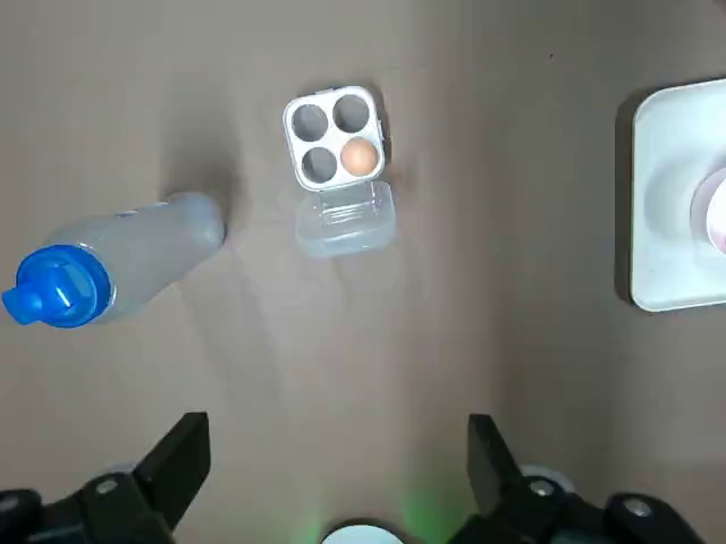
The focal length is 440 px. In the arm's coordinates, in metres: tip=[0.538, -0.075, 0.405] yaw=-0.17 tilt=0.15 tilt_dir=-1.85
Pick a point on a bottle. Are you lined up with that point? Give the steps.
Bottle: pixel (125, 256)
Going straight down, the gripper lands at: (365, 251)
Gap right in the picture: about -0.191 m
Gap up in the picture: about 0.015 m
Picture right, in the arm's axes = (cos(yaw), sin(yaw)) = (cos(-0.17), sin(-0.17)) = (0.986, -0.169)
Picture up, in the arm's axes = (-sin(yaw), cos(yaw)) = (0.169, 0.986)
Move = gap right * picture right + gap up * picture up = -0.191 * (0.986, -0.169) + 0.015 * (0.169, 0.986) = (-0.186, 0.047) m
New position = tip + move = (0.538, -0.075) + (-0.186, 0.047) = (0.352, -0.028) m
Distance to move = sqrt((-0.186)^2 + 0.047^2) = 0.192 m
Lined up (within 0.02 m)? 0.192 >= 0.02, so no
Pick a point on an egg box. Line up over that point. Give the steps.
Egg box: pixel (329, 143)
Going straight down, the gripper lands at: (365, 251)
Gap right in the picture: about -0.042 m
Gap up in the picture: about 0.104 m
Picture right, in the arm's axes = (cos(yaw), sin(yaw)) = (cos(-0.17), sin(-0.17)) = (0.986, -0.169)
Picture up, in the arm's axes = (-sin(yaw), cos(yaw)) = (0.169, 0.986)
Move = gap right * picture right + gap up * picture up = -0.042 * (0.986, -0.169) + 0.104 * (0.169, 0.986) = (-0.024, 0.110) m
New position = tip + move = (0.538, -0.075) + (-0.024, 0.110) = (0.514, 0.035) m
Distance to move = sqrt((-0.024)^2 + 0.110^2) = 0.113 m
Lined up before the move (within 0.02 m)? 0.113 >= 0.02, so no
